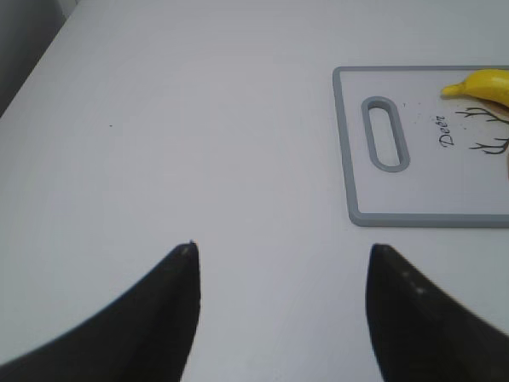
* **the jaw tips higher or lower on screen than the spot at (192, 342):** higher
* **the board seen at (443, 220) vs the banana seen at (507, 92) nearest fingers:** the board
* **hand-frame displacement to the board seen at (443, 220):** 15.0 cm to the right / 10.9 cm down / 24.1 cm forward
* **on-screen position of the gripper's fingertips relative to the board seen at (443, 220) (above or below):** below
